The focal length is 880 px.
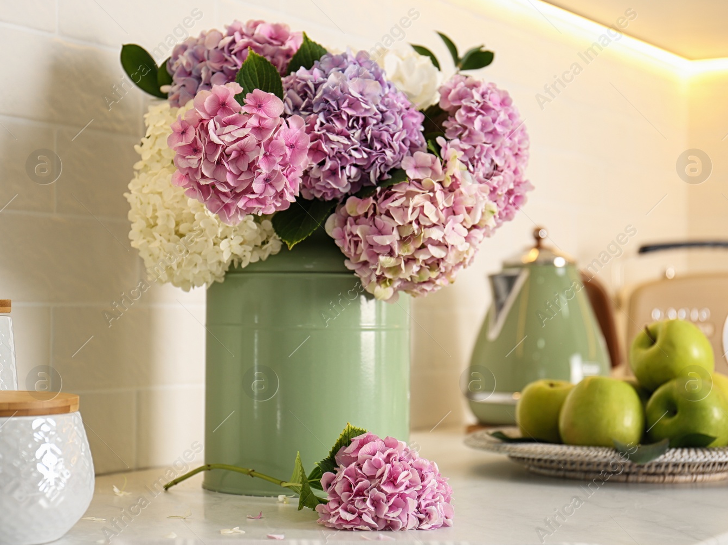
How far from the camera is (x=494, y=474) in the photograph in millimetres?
929

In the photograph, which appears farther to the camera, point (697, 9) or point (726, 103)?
point (726, 103)

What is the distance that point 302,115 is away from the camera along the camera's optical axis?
2.35ft

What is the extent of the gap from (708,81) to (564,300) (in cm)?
94

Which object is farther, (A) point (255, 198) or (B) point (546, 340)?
(B) point (546, 340)

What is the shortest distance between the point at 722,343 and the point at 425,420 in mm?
583

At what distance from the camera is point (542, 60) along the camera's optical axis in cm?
153

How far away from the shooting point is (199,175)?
659 mm

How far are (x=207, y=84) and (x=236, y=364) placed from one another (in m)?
0.25

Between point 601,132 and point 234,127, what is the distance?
1.20 metres

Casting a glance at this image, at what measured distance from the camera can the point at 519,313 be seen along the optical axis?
129 centimetres

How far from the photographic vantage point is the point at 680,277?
1599 mm

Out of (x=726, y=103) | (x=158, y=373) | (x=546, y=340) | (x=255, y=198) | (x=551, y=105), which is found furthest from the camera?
(x=726, y=103)

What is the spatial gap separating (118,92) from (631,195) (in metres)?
1.19

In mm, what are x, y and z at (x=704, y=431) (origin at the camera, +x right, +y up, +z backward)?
(332, -155, -859)

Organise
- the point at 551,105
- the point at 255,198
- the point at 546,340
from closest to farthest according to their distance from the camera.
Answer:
the point at 255,198
the point at 546,340
the point at 551,105

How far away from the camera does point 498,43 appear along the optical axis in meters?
1.44

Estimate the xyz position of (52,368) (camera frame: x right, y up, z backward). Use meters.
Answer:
(-0.30, -0.09, -0.87)

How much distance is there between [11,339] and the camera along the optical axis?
0.69m

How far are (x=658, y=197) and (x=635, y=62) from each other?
0.30 m

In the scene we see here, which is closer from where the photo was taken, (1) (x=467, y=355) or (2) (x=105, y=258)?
(2) (x=105, y=258)

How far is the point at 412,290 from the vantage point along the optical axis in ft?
2.50

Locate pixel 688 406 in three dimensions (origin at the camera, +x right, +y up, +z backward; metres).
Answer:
(0.32, -0.13, -0.86)
